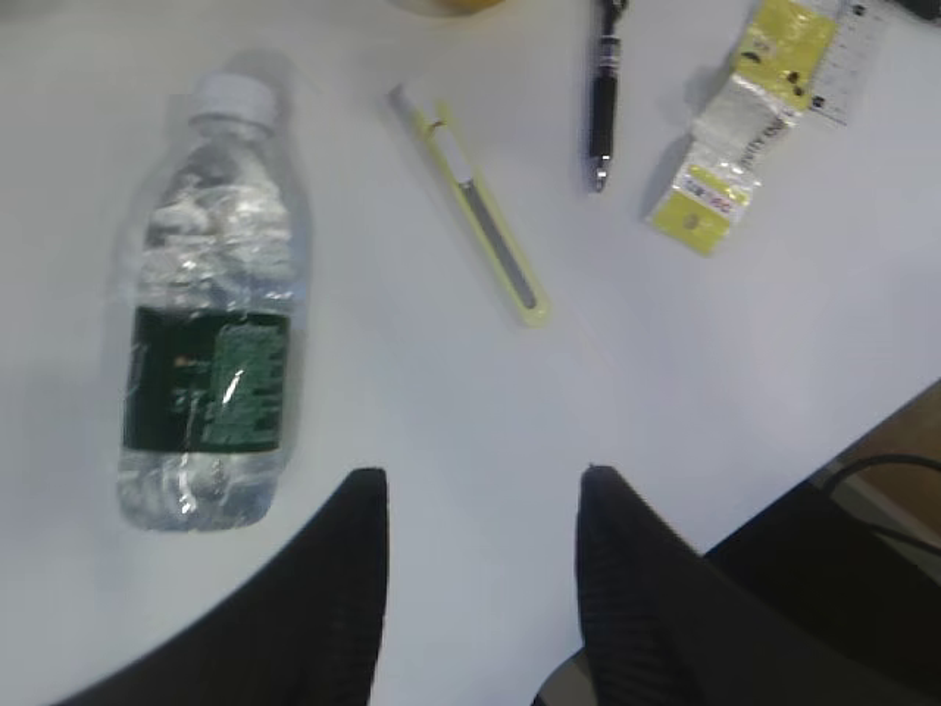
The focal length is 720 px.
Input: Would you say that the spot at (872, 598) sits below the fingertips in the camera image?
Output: Yes.
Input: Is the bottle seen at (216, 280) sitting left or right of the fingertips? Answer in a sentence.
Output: Compared with the jaws, the bottle seen at (216, 280) is off to the left.
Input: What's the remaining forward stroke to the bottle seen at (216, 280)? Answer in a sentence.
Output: To be level with the bottle seen at (216, 280), the gripper must still advance 164 mm.
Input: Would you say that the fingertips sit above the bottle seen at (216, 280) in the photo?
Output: No.
